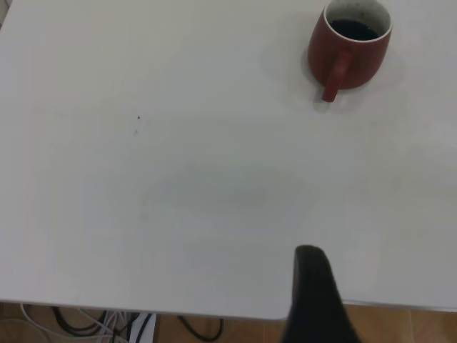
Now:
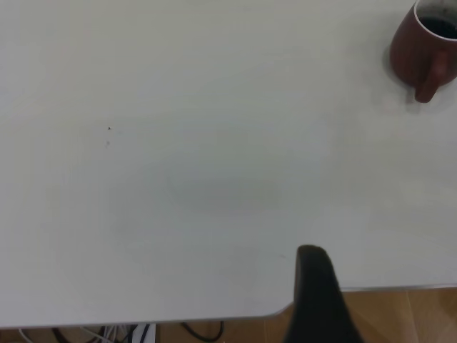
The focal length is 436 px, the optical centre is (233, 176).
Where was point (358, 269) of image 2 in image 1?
[372, 284]
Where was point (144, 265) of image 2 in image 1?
[160, 256]
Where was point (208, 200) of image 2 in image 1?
[229, 199]
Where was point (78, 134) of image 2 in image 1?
[108, 120]
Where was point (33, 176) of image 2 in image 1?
[60, 156]
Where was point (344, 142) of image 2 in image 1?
[370, 156]
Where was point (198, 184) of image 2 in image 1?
[221, 182]
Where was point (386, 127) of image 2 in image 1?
[414, 145]
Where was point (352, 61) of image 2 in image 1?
[386, 75]
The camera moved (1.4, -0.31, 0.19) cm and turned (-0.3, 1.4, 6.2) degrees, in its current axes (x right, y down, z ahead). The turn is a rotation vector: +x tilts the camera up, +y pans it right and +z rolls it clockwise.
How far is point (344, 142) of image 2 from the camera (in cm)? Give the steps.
Same point in image 1: (370, 156)
Lens distortion: small
With the camera's turn undone = (370, 156) rotated by (0.3, -1.4, -6.2) degrees = (355, 140)
Parallax in x = 355 - 344 = 11 px
Pixels from centre = 355 - 233 = 122 px
Depth = (focal length * move right - pixels from centre * move ahead) / parallax = (436 * 1.4 - 122 * 0.19) / 11 = (610.4 - 23.18) / 11 = 587.22 / 11 = 53.4 cm
